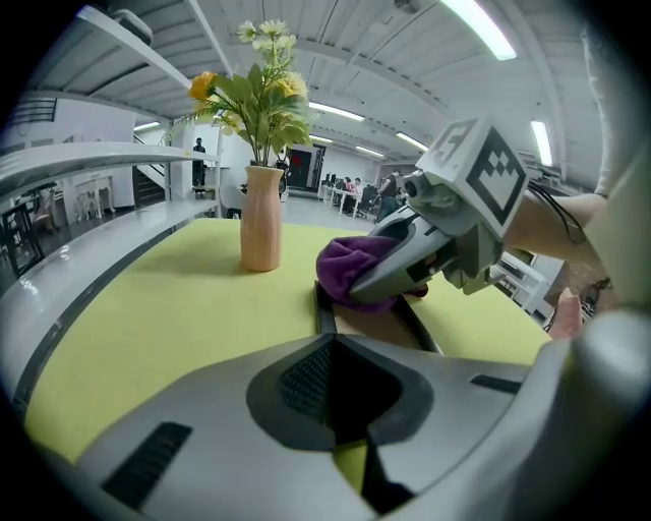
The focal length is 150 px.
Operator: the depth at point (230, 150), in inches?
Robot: 139.4
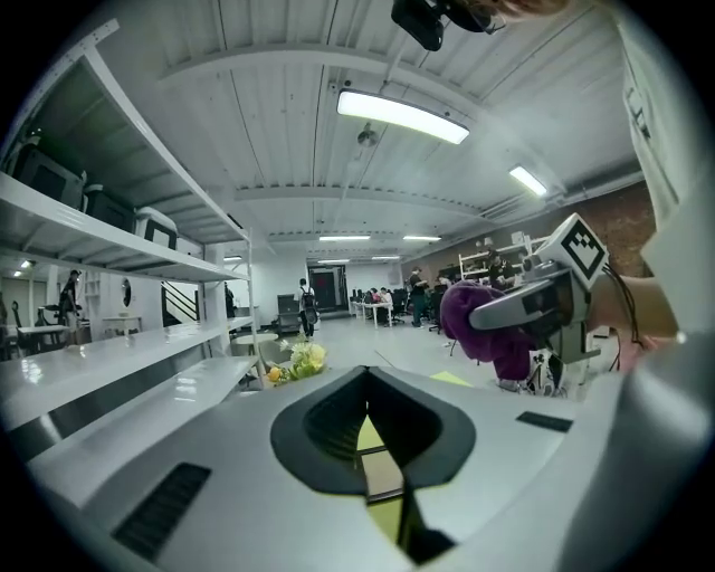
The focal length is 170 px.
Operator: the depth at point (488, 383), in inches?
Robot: 61.0
